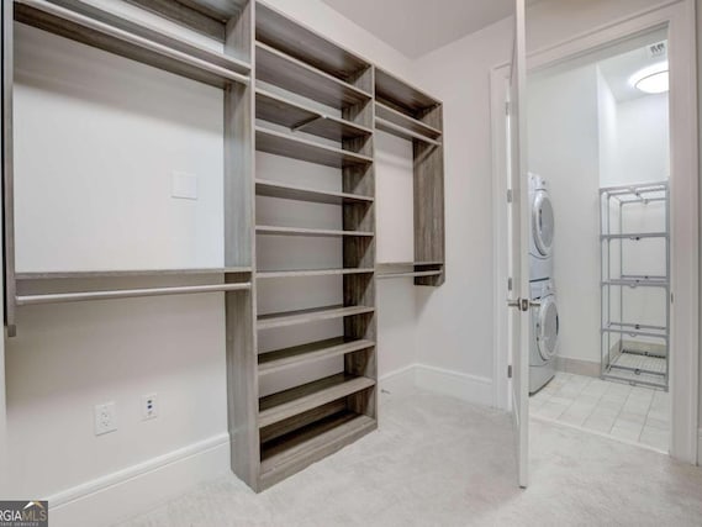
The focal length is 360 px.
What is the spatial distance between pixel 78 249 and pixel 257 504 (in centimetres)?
127

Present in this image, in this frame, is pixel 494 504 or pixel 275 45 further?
pixel 275 45

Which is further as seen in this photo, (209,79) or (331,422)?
(331,422)

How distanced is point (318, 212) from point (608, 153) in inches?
126

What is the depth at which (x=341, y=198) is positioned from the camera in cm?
211

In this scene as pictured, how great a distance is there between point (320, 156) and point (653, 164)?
3.81 m

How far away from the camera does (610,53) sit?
6.81 feet

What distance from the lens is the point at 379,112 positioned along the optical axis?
8.24ft

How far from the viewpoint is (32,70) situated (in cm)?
132

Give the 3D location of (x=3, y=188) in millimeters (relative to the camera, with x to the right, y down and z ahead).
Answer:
(-978, -212, 1045)

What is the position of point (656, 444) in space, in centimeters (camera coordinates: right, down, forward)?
(172, 102, 194)

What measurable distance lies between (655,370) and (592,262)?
44.7 inches

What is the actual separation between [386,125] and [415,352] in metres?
1.79

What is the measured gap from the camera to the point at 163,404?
64.2 inches

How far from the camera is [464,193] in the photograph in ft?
8.71

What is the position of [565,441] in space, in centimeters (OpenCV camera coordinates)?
(123, 102, 201)

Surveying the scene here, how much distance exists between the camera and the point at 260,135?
1709 millimetres

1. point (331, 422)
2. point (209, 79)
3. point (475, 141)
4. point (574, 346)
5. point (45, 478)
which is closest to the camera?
point (45, 478)

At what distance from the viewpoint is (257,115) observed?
1.98 m

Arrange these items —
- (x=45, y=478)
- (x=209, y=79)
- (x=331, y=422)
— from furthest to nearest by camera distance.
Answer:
(x=331, y=422)
(x=209, y=79)
(x=45, y=478)

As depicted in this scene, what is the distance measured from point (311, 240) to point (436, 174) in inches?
46.8

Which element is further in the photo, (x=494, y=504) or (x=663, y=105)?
(x=663, y=105)

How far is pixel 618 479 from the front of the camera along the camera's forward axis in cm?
164
